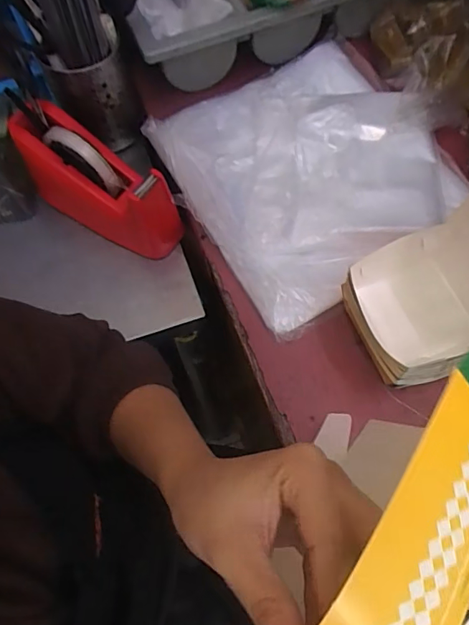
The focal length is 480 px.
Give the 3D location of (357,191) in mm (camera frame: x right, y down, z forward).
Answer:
(141, -138, 549)

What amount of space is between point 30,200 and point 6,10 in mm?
206

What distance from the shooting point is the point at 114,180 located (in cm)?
54.4

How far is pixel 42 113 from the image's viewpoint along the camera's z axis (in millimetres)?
564

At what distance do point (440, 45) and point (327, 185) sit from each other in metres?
0.217

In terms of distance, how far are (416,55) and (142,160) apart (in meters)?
0.383

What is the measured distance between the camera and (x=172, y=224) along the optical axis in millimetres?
571

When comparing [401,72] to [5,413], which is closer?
[5,413]

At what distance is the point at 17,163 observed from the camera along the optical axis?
2.160 feet

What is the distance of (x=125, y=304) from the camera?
1.872ft

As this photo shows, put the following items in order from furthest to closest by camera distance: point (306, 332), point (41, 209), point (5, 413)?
1. point (41, 209)
2. point (306, 332)
3. point (5, 413)

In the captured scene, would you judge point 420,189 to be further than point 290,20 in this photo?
No

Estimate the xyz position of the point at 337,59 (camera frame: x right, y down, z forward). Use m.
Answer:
(0.138, -0.339, 0.657)

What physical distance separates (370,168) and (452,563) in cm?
49.9

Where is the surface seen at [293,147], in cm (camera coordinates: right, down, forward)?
(7.1, -19.7, 58.1)

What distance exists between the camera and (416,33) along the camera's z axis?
0.609 m

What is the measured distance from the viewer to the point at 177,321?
1.810 feet

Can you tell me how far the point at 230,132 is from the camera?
62.3 centimetres

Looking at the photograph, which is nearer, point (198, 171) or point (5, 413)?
point (5, 413)

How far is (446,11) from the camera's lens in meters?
0.604

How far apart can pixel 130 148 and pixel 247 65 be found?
0.638 ft

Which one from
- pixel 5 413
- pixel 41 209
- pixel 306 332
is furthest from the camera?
pixel 41 209

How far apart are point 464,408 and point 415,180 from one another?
0.443m
